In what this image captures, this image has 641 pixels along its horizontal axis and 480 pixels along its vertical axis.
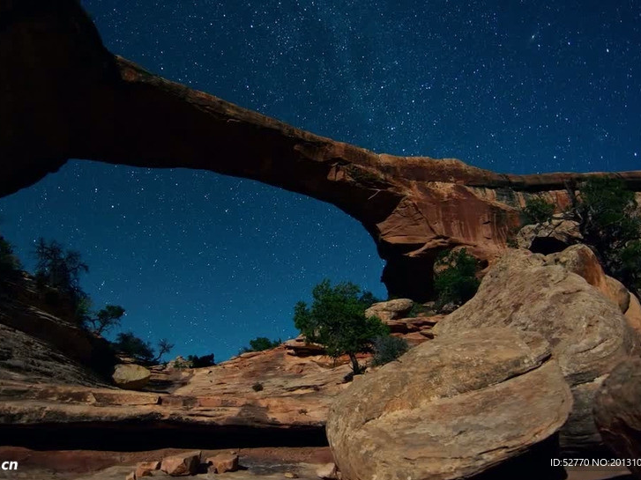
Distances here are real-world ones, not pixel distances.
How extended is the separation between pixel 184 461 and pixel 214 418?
2.55 meters

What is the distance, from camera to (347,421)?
219 inches

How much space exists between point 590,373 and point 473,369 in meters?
1.97

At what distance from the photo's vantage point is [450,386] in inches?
220

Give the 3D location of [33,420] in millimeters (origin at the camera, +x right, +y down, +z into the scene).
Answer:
(-5448, 3425, 7193)

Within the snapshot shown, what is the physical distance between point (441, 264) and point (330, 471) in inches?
1104

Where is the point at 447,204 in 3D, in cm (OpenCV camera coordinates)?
(1049, -297, 3503)

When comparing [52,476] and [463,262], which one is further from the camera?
[463,262]

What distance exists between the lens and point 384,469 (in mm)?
4493

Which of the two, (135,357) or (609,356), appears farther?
(135,357)

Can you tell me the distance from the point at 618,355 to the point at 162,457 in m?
8.58

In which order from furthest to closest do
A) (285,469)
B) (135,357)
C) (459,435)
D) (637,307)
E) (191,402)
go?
(135,357)
(637,307)
(191,402)
(285,469)
(459,435)

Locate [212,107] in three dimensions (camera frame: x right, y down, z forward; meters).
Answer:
(-6.80, -8.31, 24.70)

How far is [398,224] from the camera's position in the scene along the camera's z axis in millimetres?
34131

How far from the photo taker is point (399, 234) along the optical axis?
34.0 m

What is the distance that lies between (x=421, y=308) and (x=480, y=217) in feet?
31.5

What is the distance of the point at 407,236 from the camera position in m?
33.9

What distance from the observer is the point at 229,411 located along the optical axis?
31.7 ft

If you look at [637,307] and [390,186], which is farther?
[390,186]

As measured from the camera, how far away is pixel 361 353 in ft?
86.6

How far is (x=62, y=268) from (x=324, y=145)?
2293 centimetres

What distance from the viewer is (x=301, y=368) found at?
2761 cm

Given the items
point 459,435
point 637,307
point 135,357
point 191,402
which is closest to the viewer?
point 459,435
